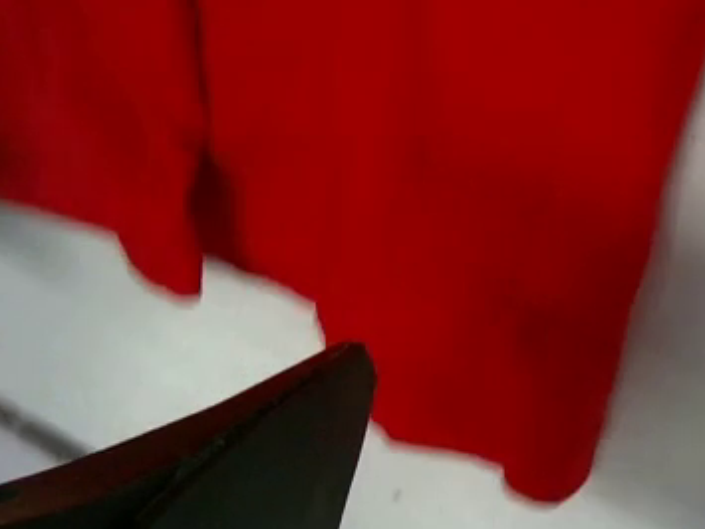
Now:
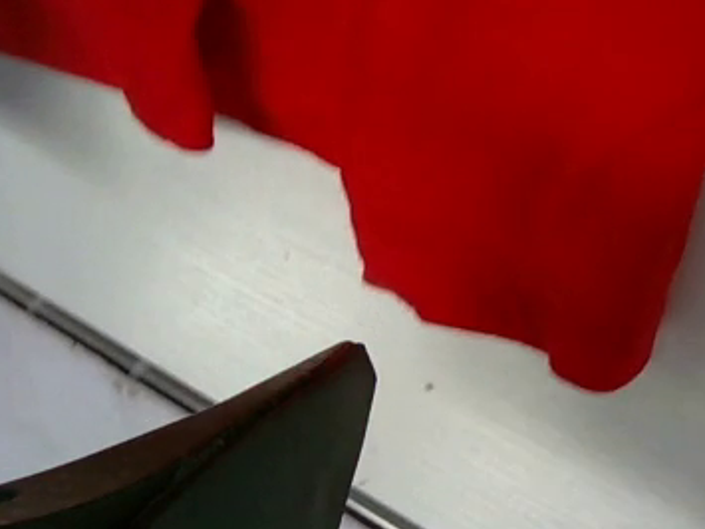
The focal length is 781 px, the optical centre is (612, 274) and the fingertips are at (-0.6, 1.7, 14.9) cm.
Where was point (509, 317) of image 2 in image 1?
[468, 428]
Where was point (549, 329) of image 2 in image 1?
[504, 438]
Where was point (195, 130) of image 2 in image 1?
[187, 281]
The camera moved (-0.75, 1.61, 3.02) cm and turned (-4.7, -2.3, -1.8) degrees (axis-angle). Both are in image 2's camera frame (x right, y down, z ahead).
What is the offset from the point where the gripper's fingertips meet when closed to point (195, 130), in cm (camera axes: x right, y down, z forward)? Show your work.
In image 1: (187, 281)
Lens distortion: small
Without the rotation = (187, 281) rotated by (4.7, 2.3, 1.8) degrees = (226, 205)
Parallax in y = 205 − 130 = 75 px
Pixels from centre = 205 − 274 = -69 px
Depth = (focal length × move down − pixels from centre × move ahead) ÷ parallax = (781 × 1.61 − (-69) × 3.02) ÷ 75 = (1257.41 − (-208.38)) ÷ 75 = 1465.79 ÷ 75 = 19.5 cm
Right of the camera ≈ -10.5 cm
Down from the camera ≈ -3.7 cm
From the fingertips = (right, down, depth) − fingertips = (-10.5, -3.7, 19.5) − (-0.6, 1.7, 14.9) = (-9.9, -5.4, 4.6) cm
Between the fingers? no
